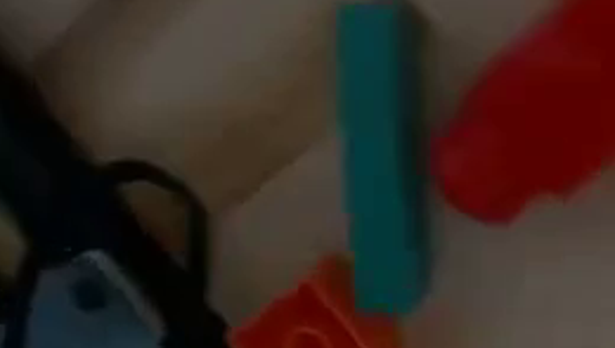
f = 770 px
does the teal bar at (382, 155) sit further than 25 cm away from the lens no
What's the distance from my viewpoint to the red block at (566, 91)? Roughly 15.3 cm.
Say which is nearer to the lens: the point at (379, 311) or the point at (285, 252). It's the point at (379, 311).
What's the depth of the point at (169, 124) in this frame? It's roughly 22.7 cm from the lens.
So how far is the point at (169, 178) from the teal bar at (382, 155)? I'd say 7.6 cm.
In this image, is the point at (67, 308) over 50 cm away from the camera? no
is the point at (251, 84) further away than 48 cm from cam no
